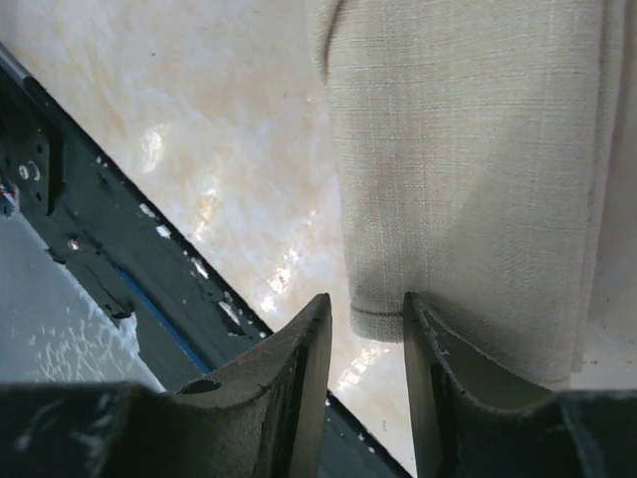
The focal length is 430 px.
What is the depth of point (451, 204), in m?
0.129
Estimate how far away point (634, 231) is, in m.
0.117
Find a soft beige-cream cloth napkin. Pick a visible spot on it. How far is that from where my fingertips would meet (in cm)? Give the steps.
Where the fingertips would meet: at (368, 301), depth ~ 14.9 cm
Soft beige-cream cloth napkin: at (471, 84), depth ~ 11.6 cm
Ahead = object depth - fingertip depth = 11.6 - 14.9 = -3.3 cm
Right of the fingertips ~ 2.9 cm
Down from the fingertips ~ -6.3 cm
Straight-line distance = sqrt(ahead**2 + right**2 + down**2) = sqrt((-3.3)**2 + 2.9**2 + (-6.3)**2) = 7.7 cm
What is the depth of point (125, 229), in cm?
26.1
